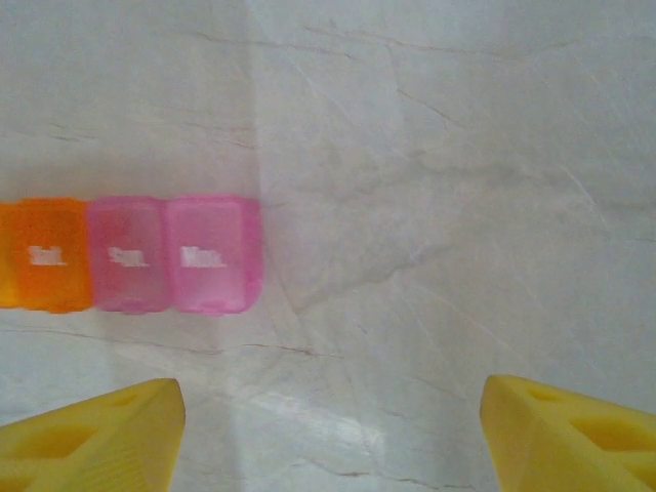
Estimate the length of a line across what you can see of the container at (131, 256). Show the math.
Actual span: about 4.1 cm
Opposite edges: (131, 197), (131, 313)
Span in the image = 313 - 197 = 116 px
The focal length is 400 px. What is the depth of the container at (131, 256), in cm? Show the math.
Distance = focal length * actual span / span in the image = 400 * 4.1 / 116 = 14.1 cm
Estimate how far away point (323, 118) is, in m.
0.144
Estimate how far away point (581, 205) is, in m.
0.138
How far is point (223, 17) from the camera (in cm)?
14.3
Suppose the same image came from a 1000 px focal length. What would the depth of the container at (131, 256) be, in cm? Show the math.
Distance = focal length * actual span / span in the image = 1000 * 4.1 / 116 = 35.3 cm
